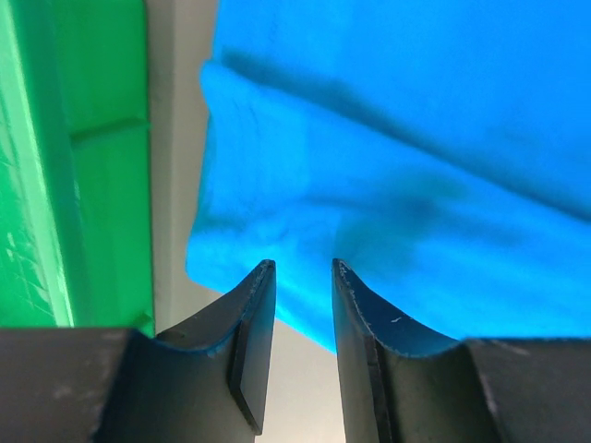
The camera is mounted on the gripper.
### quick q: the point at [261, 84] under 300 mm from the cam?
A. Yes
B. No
A. Yes

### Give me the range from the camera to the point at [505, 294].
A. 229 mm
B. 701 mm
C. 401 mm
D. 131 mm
D. 131 mm

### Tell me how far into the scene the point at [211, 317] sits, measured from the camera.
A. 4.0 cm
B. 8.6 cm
B. 8.6 cm

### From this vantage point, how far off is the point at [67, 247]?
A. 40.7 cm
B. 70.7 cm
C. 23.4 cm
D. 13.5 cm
D. 13.5 cm

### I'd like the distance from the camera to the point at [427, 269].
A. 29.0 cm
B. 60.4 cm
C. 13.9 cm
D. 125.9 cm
C. 13.9 cm

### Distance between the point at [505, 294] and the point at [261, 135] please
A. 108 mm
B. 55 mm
A. 108 mm

